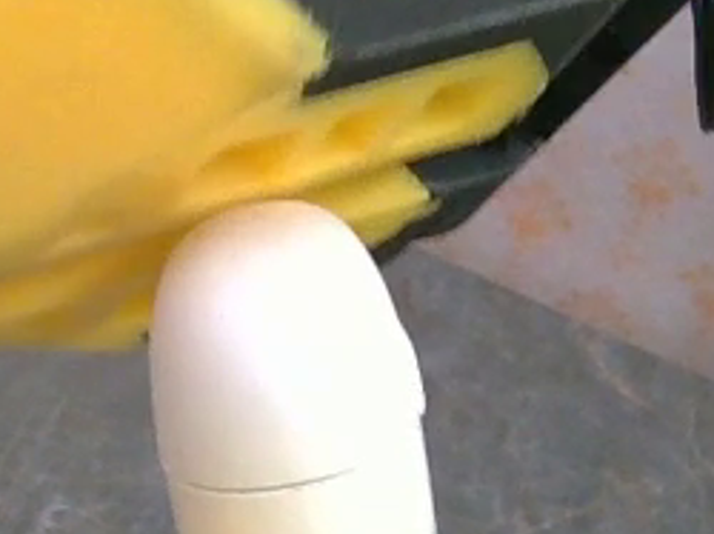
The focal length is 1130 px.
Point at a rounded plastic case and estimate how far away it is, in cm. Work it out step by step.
Location: (284, 435)
Endpoints: (170, 494), (423, 433)
Size in pixels = sqrt((423 - 170)**2 + (494 - 433)**2) = 260 px
Actual size ~ 2.0 cm
Depth = focal length * actual size / size in pixels = 1130 * 2.0 / 260 = 8.7 cm
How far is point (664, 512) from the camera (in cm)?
62.1
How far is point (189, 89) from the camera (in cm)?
8.5
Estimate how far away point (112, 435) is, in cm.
58.5
